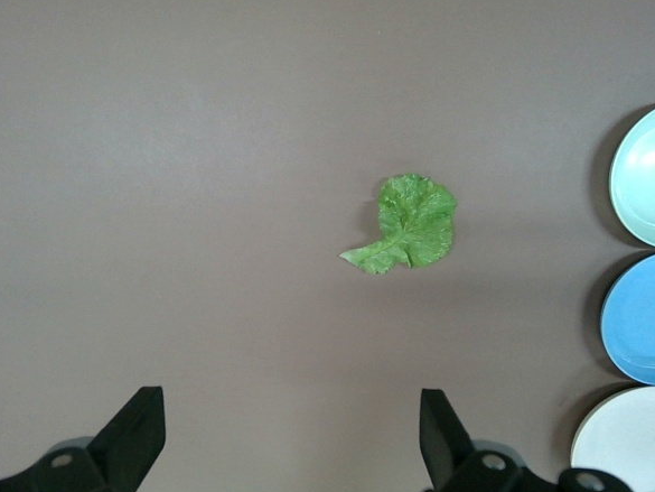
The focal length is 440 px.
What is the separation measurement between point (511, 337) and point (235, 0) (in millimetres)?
603

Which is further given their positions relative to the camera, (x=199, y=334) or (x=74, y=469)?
(x=199, y=334)

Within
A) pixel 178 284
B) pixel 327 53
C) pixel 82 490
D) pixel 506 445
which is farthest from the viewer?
pixel 506 445

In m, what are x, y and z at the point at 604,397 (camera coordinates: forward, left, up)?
(0.652, -0.415, -0.227)

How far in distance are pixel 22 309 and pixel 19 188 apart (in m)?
0.176

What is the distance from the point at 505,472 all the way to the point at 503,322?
576 millimetres

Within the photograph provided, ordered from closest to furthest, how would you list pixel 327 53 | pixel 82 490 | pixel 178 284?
pixel 82 490 → pixel 327 53 → pixel 178 284

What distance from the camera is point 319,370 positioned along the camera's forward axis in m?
0.639

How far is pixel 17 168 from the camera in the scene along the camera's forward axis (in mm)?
591

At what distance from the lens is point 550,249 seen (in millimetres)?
617

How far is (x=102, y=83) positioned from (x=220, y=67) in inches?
6.33

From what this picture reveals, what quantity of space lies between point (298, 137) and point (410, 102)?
0.517ft

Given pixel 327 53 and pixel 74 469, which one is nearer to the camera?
pixel 74 469

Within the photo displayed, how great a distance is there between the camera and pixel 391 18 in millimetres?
570

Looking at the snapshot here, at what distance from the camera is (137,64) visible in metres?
0.573

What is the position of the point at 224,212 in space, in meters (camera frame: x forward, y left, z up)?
(0.603, 0.144, 0.047)

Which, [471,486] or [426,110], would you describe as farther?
[426,110]

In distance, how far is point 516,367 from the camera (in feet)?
2.108

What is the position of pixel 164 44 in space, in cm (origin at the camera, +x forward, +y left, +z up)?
(57.0, 21.7, 26.8)

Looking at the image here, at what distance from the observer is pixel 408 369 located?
2.102ft

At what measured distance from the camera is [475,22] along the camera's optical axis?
57.2cm

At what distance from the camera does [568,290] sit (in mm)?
627

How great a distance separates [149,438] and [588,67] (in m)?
0.673
